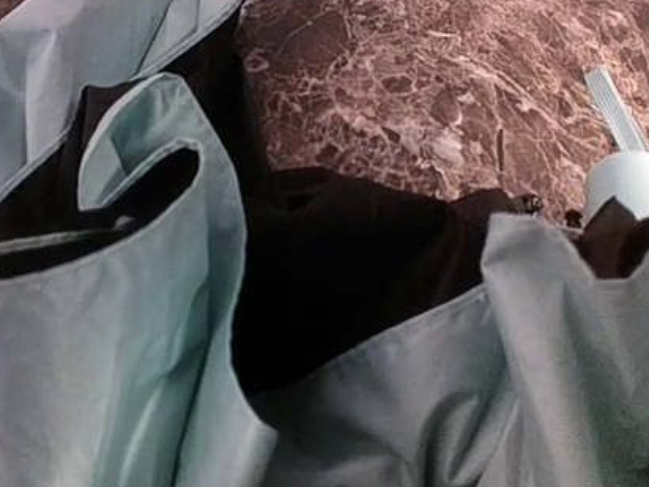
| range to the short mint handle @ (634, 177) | 12 cm |
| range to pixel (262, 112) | 16 cm |
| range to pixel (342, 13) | 19 cm |
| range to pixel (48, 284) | 6 cm |
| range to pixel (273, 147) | 16 cm |
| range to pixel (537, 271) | 8 cm |
